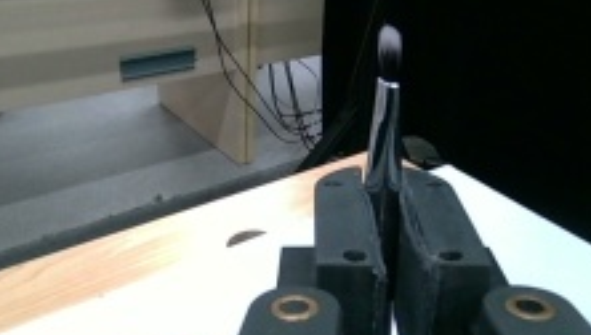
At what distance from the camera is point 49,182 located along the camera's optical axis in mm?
1719

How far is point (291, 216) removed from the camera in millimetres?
571

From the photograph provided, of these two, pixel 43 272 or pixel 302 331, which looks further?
pixel 43 272

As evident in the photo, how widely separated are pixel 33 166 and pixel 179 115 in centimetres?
54.8

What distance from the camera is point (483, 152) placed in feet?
5.020

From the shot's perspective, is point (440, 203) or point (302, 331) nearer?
point (302, 331)

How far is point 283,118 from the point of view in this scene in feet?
6.622

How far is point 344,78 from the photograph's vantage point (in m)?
1.604

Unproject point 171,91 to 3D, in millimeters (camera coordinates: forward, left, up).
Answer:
(2140, 448, 276)

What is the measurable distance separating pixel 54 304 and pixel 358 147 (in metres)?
1.276

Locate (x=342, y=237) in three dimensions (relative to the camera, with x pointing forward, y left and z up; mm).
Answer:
(86, -7, -11)

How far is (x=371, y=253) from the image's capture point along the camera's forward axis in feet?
0.267

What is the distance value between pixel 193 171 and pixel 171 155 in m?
0.119

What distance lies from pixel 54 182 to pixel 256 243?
1.390 metres

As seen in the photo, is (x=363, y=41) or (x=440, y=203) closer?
(x=440, y=203)

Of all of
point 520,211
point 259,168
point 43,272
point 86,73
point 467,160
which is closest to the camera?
point 43,272

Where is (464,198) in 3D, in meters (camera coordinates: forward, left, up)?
(0.586, -0.174, -0.032)

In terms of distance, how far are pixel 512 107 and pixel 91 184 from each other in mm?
1193

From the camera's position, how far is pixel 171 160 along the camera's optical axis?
6.162 feet

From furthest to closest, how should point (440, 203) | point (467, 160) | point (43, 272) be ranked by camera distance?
point (467, 160), point (43, 272), point (440, 203)

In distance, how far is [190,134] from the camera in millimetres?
2049

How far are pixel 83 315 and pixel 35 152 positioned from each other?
1.609m

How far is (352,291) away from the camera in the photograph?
7.9cm
